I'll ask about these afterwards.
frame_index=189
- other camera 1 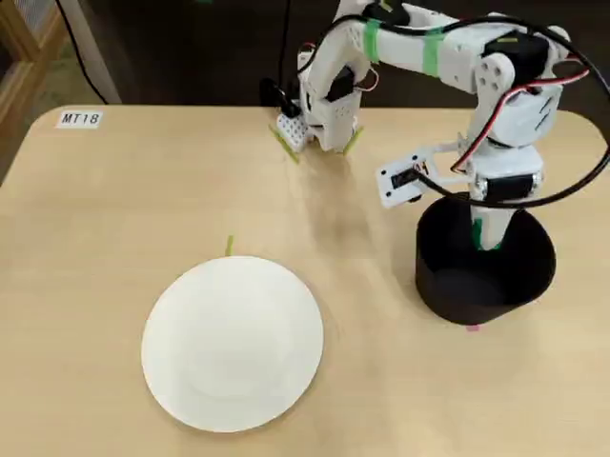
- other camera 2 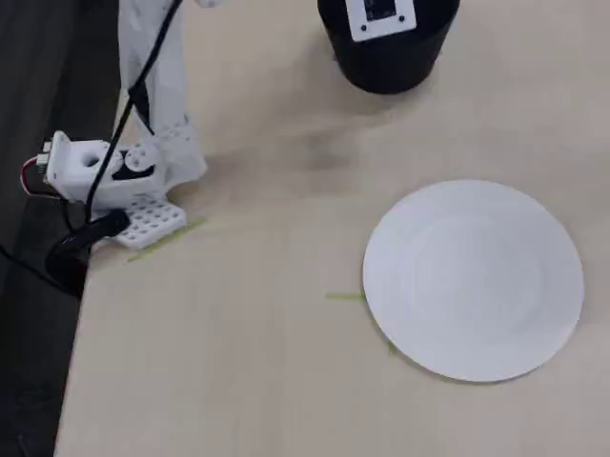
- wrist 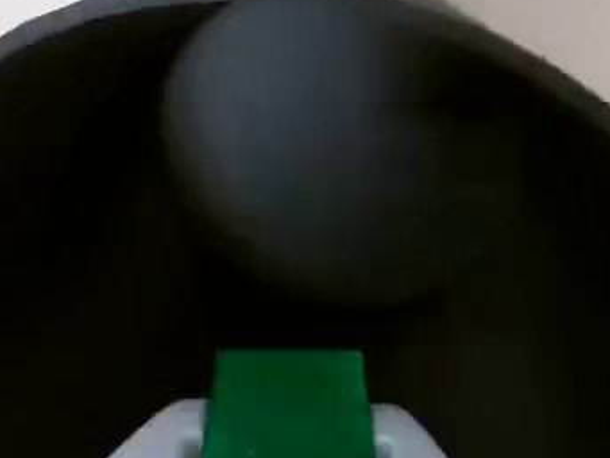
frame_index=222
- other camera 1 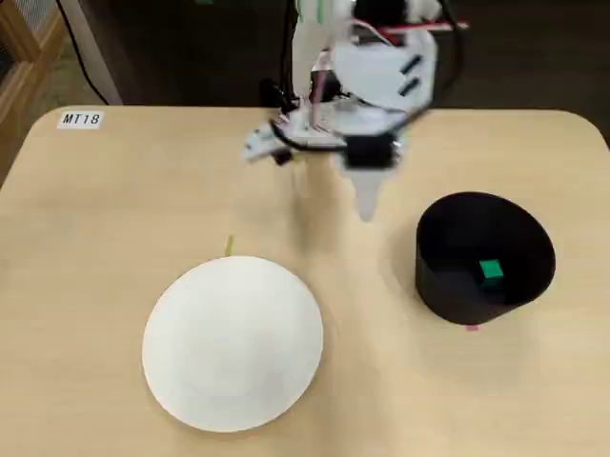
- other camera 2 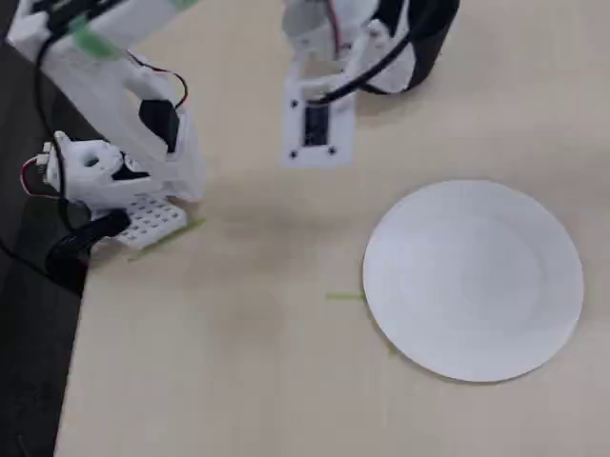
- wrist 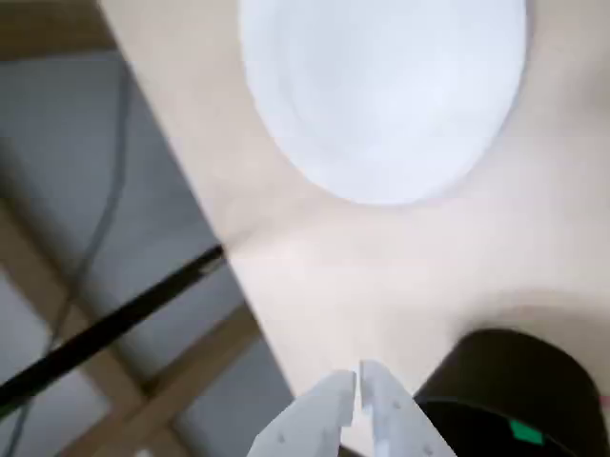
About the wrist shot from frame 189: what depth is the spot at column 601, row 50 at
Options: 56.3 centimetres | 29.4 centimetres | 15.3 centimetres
15.3 centimetres
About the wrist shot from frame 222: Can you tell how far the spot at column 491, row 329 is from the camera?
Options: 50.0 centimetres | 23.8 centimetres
23.8 centimetres
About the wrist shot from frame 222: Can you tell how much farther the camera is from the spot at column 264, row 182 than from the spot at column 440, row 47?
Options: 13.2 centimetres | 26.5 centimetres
13.2 centimetres
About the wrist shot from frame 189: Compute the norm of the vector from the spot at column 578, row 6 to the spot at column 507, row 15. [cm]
1.4 centimetres
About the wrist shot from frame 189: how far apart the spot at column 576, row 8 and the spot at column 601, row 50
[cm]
1.2 centimetres
